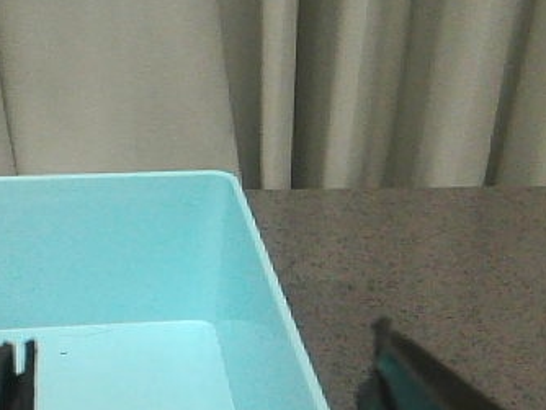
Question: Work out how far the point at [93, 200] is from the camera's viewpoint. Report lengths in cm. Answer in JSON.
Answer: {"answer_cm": 45.5}

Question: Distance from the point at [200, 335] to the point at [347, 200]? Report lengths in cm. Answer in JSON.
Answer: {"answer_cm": 24.0}

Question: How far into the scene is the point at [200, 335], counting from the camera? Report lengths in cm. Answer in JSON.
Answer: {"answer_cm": 48.9}

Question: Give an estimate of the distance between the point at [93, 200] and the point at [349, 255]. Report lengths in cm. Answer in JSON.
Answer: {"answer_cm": 21.9}

